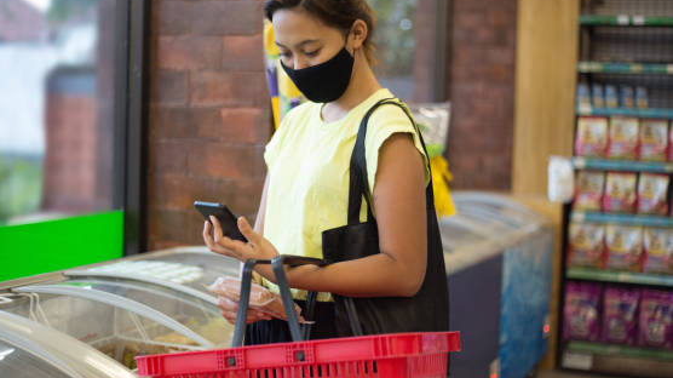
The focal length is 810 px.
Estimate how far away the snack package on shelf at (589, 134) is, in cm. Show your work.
Edge pixels: (591, 116), (591, 157)
Physical size ≈ 23.8 cm
Size in the image = 157 − 116 = 41 px
Distance = focal length × physical size / size in the image = 810 × 23.8 / 41 = 470.2 cm
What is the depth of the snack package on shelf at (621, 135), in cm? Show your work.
Edge pixels: (623, 117), (623, 159)
Physical size ≈ 24.7 cm
Size in the image = 159 − 117 = 42 px
Distance = focal length × physical size / size in the image = 810 × 24.7 / 42 = 476.4 cm
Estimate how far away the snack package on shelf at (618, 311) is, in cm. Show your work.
Edge pixels: (622, 286), (617, 344)
Physical size ≈ 34.5 cm
Size in the image = √((622 − 617)² + (344 − 286)²) = 58 px
Distance = focal length × physical size / size in the image = 810 × 34.5 / 58 = 481.8 cm
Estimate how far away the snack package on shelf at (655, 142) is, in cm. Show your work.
Edge pixels: (653, 119), (653, 161)
Physical size ≈ 24.6 cm
Size in the image = 161 − 119 = 42 px
Distance = focal length × physical size / size in the image = 810 × 24.6 / 42 = 474.4 cm
